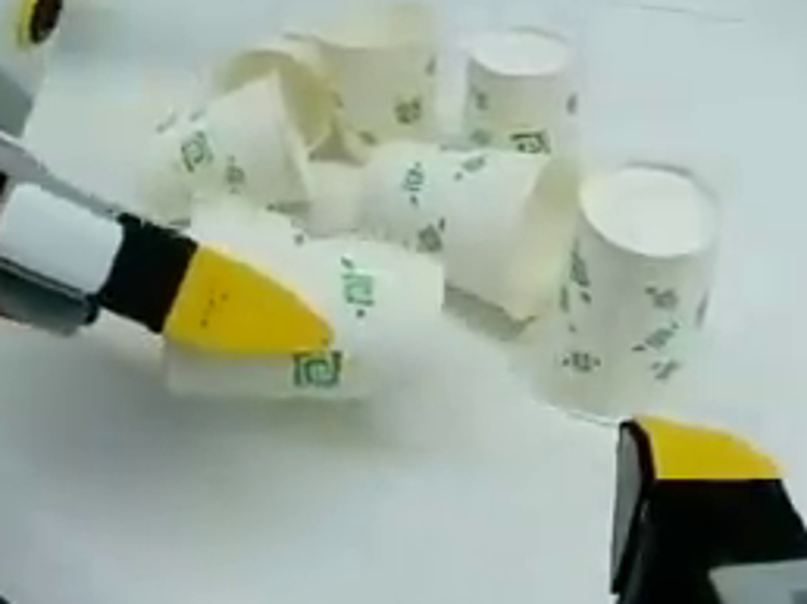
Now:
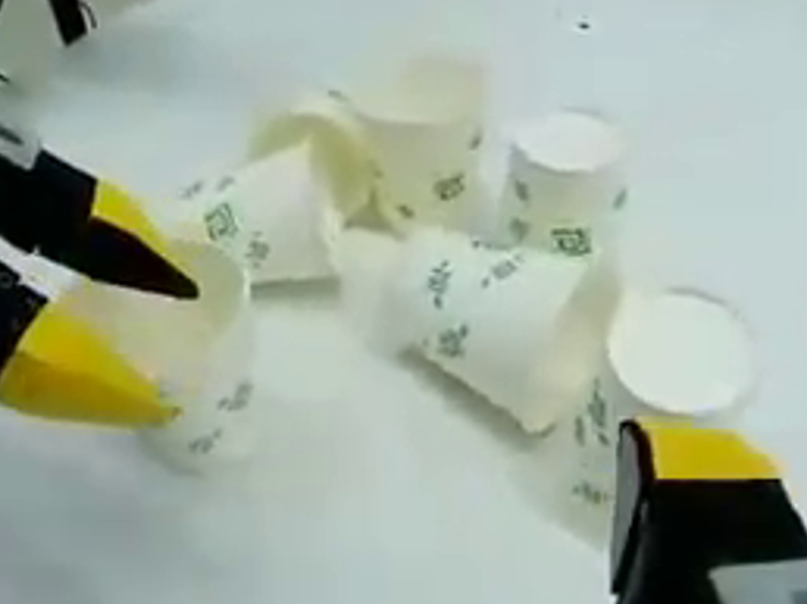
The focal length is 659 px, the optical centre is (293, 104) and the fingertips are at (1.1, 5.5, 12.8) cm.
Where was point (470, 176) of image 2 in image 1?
[428, 103]
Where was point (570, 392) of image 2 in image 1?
[548, 281]
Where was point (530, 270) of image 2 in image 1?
[497, 165]
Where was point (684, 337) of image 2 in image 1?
[649, 202]
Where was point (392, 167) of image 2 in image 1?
[352, 98]
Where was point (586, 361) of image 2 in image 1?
[559, 247]
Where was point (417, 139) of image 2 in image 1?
[377, 65]
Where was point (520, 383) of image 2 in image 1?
[499, 275]
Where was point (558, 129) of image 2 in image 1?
[510, 44]
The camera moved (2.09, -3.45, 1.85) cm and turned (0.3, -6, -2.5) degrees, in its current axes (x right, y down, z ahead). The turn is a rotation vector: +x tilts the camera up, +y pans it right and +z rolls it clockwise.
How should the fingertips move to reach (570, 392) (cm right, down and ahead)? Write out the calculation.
Match in image 1: (548, 281)
Lens distortion: too large to triangulate
Depth by eye ≈ 23.7 cm
Right of the camera ≈ 11.5 cm
Down from the camera ≈ 11.9 cm
From the fingertips = (right, down, depth) - fingertips = (11.5, 11.9, 23.7) - (1.1, 5.5, 12.8) = (10.4, 6.4, 10.9) cm
If I closed now, would that point be between the fingertips? no
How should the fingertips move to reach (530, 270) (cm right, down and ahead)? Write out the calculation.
Match in image 1: (497, 165)
Lens distortion: too large to triangulate
Depth by eye ≈ 24.0 cm
Right of the camera ≈ 9.2 cm
Down from the camera ≈ 6.5 cm
From the fingertips = (right, down, depth) - fingertips = (9.2, 6.5, 24.0) - (1.1, 5.5, 12.8) = (8.1, 1.0, 11.2) cm
If I closed now, would that point be between the fingertips? no
